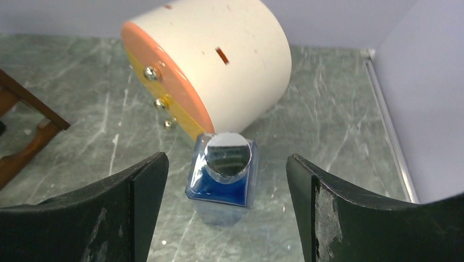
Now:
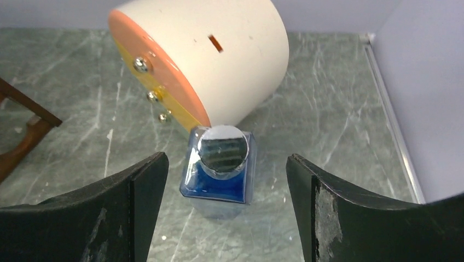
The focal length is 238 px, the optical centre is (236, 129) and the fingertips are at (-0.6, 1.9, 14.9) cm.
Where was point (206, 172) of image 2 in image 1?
[211, 176]
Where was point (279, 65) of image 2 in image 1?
[281, 78]
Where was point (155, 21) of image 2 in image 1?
[165, 33]
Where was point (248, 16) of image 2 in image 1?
[254, 32]
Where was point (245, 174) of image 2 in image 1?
[247, 180]
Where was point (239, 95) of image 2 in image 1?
[243, 105]
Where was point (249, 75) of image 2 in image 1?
[253, 86]
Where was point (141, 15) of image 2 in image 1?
[153, 27]
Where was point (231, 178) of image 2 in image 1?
[233, 183]
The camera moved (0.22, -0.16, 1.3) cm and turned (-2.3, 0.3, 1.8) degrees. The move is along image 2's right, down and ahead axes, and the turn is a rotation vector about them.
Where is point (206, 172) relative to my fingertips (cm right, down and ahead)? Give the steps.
Same point in image 1: (211, 176)
Lens distortion: small
Without the rotation = (211, 176) rotated by (2.3, -0.3, -1.8) degrees = (211, 167)
Parallax in x = 211 − 206 = 5 px, too small to triangulate
Depth ≈ 17.3 cm
Right of the camera = (x − centre x) × depth / focal length = (206 − 236) × 17.3 / 238 = -2.2 cm
Down from the camera = (y − centre y) × depth / focal length = (172 − 129) × 17.3 / 238 = 3.1 cm
From the fingertips = (right, down, depth) − fingertips = (-2.2, 3.1, 17.3) − (-0.6, 1.9, 14.9) = (-1.6, 1.2, 2.4) cm
Is that point where the fingertips would close? no
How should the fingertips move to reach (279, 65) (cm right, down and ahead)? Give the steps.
Same point in image 1: (281, 78)
Lens distortion: small
Without the rotation = (281, 78) rotated by (2.3, -0.3, -1.8) degrees = (278, 67)
Parallax in y = 67 − 65 = 2 px, too small to triangulate
Depth ≈ 35.3 cm
Right of the camera = (x − centre x) × depth / focal length = (279 − 236) × 35.3 / 238 = 6.4 cm
Down from the camera = (y − centre y) × depth / focal length = (65 − 129) × 35.3 / 238 = -9.5 cm
From the fingertips = (right, down, depth) − fingertips = (6.4, -9.5, 35.3) − (-0.6, 1.9, 14.9) = (7.0, -11.4, 20.4) cm
Is that point where the fingertips would close? no
